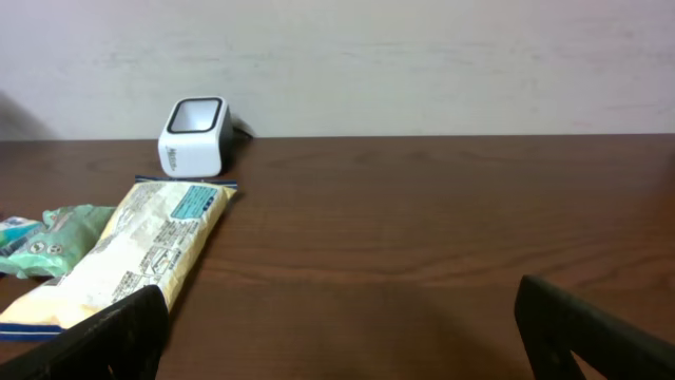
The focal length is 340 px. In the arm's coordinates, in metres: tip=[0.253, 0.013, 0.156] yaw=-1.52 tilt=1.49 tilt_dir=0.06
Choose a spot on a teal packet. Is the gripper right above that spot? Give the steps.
Teal packet: pixel (55, 248)
Going straight down, the gripper lands: below the image
Offset right in the image ≈ -0.278 m
Offset up in the image ≈ 0.188 m
Image right, in the arm's axes = (cos(yaw), sin(yaw)) = (cos(-1.52), sin(-1.52)) = (0.051, -0.999)
Image up, in the arm's axes = (-sin(yaw), cos(yaw)) = (0.999, 0.051)
Move = offset right × image right + offset up × image up = -0.278 × (0.051, -0.999) + 0.188 × (0.999, 0.051) = (0.174, 0.287) m
Target = tip + move = (0.253, 0.013) + (0.174, 0.287) = (0.427, 0.300) m
Length of the move = √(0.174² + 0.287²) = 0.336 m
Lined up (within 0.02 m)? 0.336 ≥ 0.02, so no
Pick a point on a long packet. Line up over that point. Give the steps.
Long packet: pixel (143, 253)
Going straight down, the gripper lands: below the image
Offset right in the image ≈ -0.186 m
Offset up in the image ≈ 0.181 m
Image right, in the arm's axes = (cos(yaw), sin(yaw)) = (cos(-1.52), sin(-1.52)) = (0.051, -0.999)
Image up, in the arm's axes = (-sin(yaw), cos(yaw)) = (0.999, 0.051)
Move = offset right × image right + offset up × image up = -0.186 × (0.051, -0.999) + 0.181 × (0.999, 0.051) = (0.171, 0.195) m
Target = tip + move = (0.253, 0.013) + (0.171, 0.195) = (0.424, 0.208) m
Length of the move = √(0.171² + 0.195²) = 0.259 m
Already lined up (within 0.02 m)? 0.259 ≥ 0.02, so no
